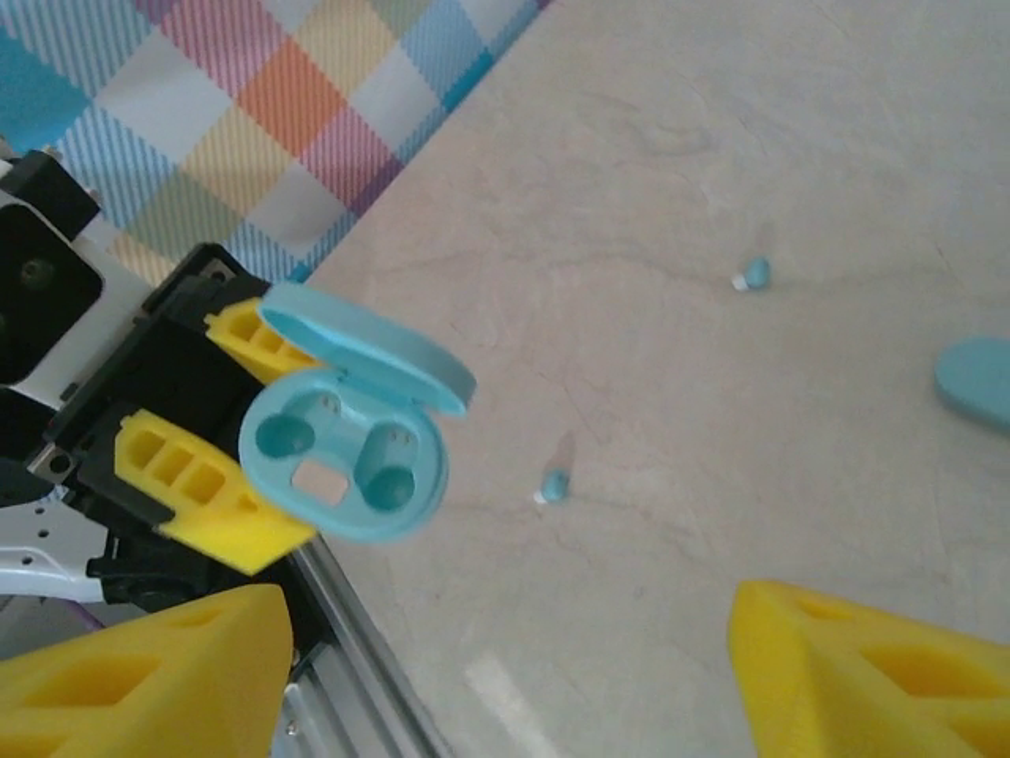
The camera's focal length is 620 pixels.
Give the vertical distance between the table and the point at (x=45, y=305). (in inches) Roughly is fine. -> 13
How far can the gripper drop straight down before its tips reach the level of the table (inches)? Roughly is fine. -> 12
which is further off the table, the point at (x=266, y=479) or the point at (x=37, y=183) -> point at (x=37, y=183)
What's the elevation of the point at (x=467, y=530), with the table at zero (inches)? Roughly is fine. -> 0
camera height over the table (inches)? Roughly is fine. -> 16
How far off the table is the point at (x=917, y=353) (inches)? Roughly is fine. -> 0
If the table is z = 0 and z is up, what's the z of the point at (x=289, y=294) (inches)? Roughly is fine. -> 12
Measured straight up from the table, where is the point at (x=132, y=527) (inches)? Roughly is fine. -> 11
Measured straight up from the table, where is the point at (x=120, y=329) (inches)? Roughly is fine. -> 12
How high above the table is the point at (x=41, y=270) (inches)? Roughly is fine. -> 13
